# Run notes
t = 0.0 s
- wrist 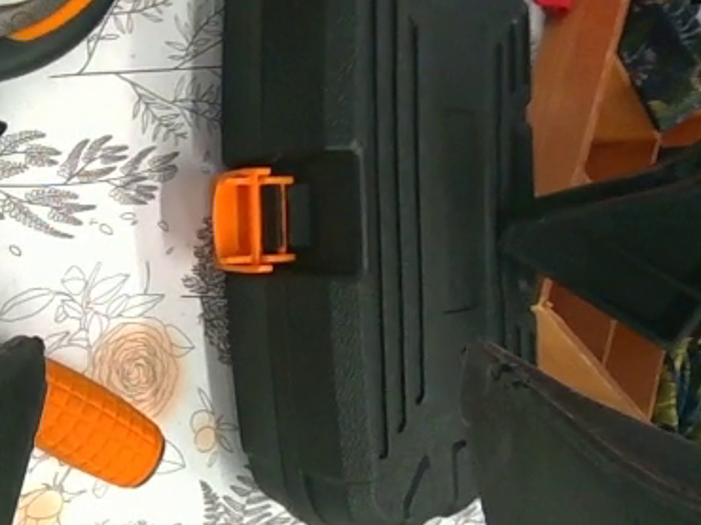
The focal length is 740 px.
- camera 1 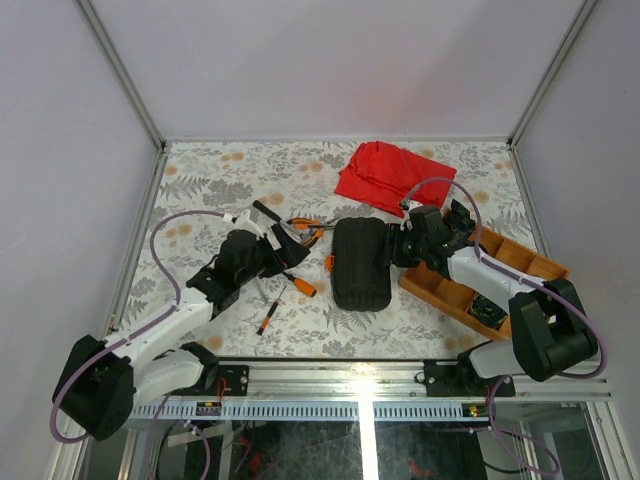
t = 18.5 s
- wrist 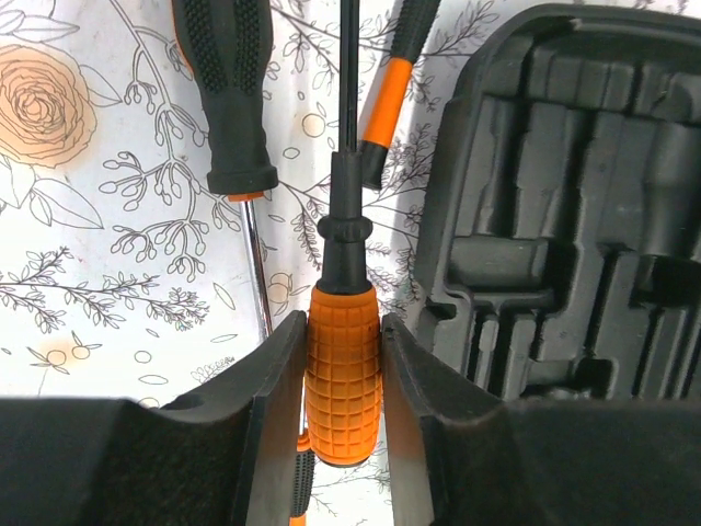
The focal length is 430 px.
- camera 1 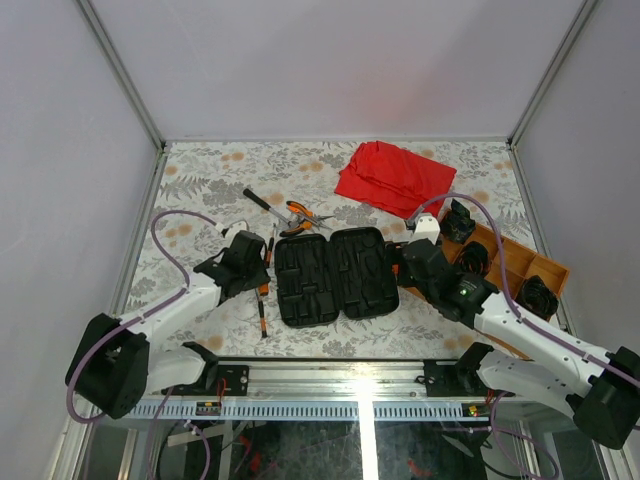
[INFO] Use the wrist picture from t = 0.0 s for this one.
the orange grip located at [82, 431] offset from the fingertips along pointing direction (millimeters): 24
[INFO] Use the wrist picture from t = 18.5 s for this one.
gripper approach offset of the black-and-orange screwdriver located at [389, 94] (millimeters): 70
